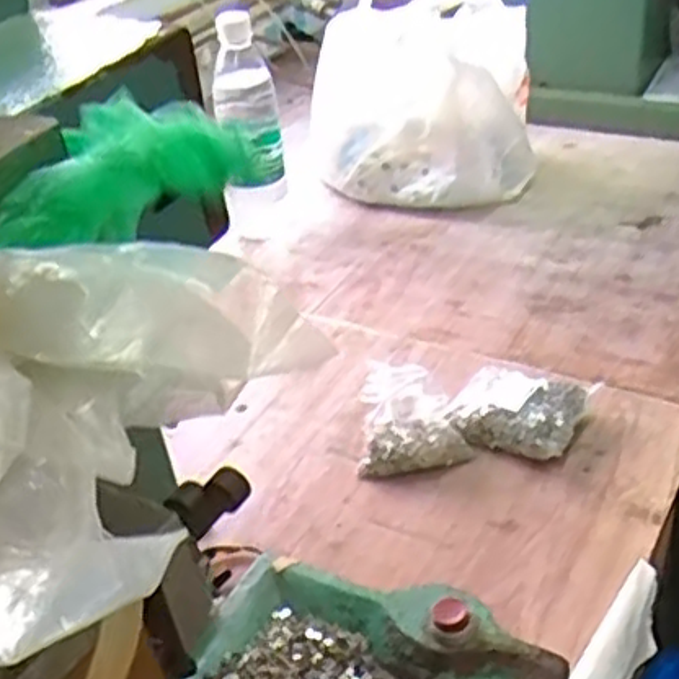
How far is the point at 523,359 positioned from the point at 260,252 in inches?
13.81

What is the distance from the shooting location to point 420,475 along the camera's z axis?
2.238 feet

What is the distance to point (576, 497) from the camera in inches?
25.83

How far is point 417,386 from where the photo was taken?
2.210 feet

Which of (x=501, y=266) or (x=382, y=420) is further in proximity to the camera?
(x=501, y=266)

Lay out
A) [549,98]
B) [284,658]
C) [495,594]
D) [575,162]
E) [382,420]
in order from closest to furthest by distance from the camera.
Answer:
1. [284,658]
2. [495,594]
3. [382,420]
4. [575,162]
5. [549,98]

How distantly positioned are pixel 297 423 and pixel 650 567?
1.015 ft

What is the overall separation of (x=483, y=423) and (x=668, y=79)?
621 mm

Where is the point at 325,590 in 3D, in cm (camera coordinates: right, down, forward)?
(-0.8, 14.2, 51.5)

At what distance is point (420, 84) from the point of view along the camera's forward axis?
0.96m

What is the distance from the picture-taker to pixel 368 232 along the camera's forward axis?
0.99m

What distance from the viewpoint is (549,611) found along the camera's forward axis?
0.57 m

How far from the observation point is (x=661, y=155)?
41.75 inches

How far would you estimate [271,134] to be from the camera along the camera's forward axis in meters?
0.97

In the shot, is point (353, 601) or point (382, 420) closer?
point (353, 601)

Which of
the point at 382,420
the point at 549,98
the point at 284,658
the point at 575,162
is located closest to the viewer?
the point at 284,658

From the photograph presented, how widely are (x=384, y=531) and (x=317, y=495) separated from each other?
0.07 metres

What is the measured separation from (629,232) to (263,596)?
0.61m

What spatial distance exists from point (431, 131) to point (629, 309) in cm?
29.6

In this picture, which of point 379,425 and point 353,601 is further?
point 379,425

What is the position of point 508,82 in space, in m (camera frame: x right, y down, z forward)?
(0.183, -0.277, 1.008)

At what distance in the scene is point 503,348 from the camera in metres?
0.80

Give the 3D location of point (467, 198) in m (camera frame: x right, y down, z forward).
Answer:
(0.135, -0.148, 0.976)
